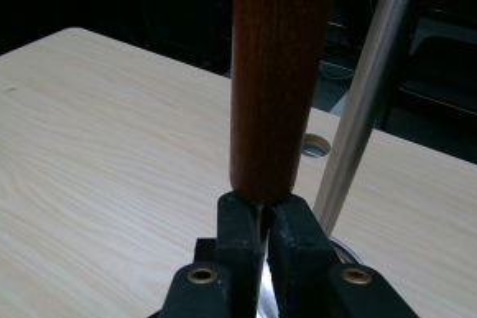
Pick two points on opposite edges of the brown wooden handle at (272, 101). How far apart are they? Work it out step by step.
Real size ≈ 1.8 cm
Endpoints: (233, 100), (310, 103)
Size in the image = √((310 − 233)² + (103 − 100)²) = 77 px
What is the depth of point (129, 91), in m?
0.543
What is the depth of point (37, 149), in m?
0.448
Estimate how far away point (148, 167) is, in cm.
43.2
